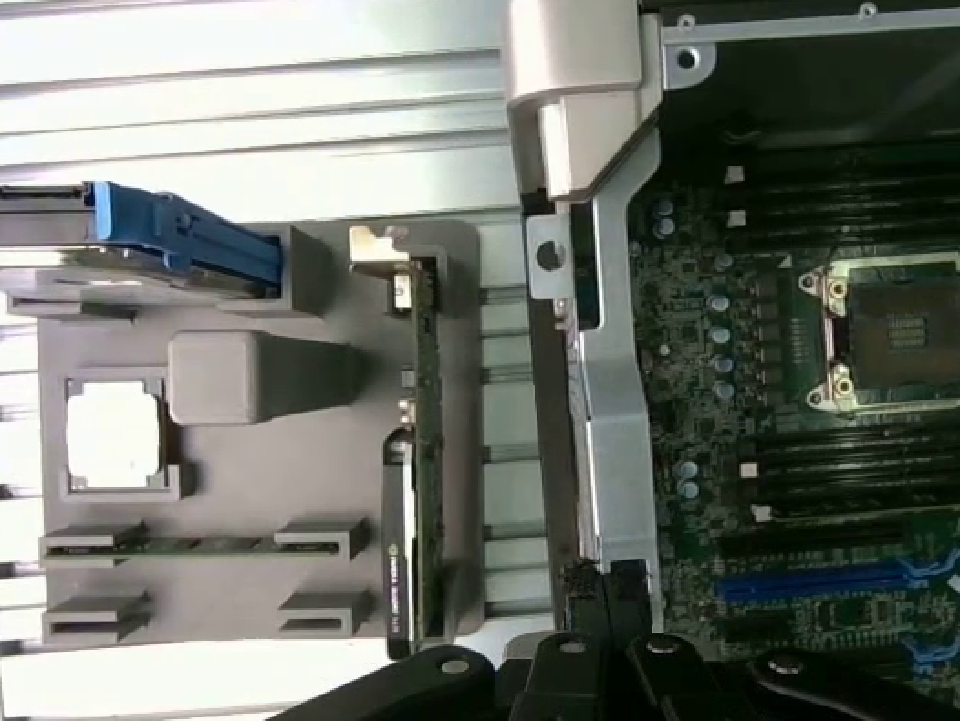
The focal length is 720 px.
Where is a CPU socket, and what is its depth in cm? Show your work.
Pixel: (898, 314)
Endpoints: (894, 255), (904, 410)
Apparent span = √((904 - 894)² + (410 - 255)²) = 155 px
Physical span ≈ 7.5 cm
Depth = focal length × physical span / apparent span = 720 × 7.5 / 155 = 34.8 cm
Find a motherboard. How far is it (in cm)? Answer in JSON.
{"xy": [895, 353], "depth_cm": 34.4}
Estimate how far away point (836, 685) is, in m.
0.10
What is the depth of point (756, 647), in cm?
34.9
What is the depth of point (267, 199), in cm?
36.1
